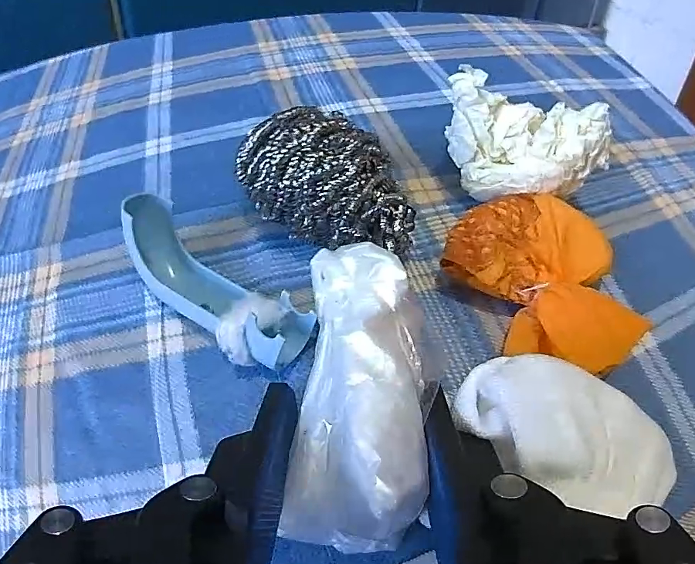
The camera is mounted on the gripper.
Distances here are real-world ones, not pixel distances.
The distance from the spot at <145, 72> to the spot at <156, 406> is 8.4 inches.
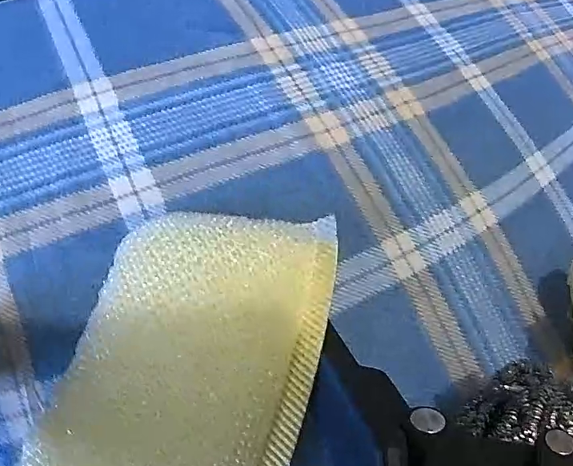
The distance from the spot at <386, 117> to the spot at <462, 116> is 1.5 inches.
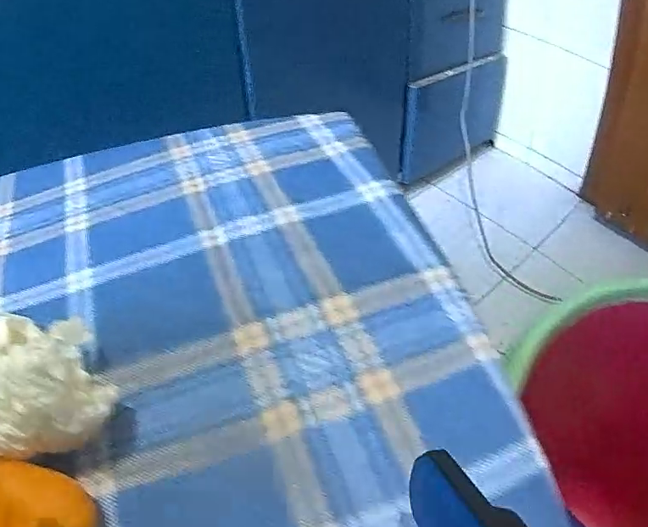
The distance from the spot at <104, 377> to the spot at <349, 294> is 4.1 inches.
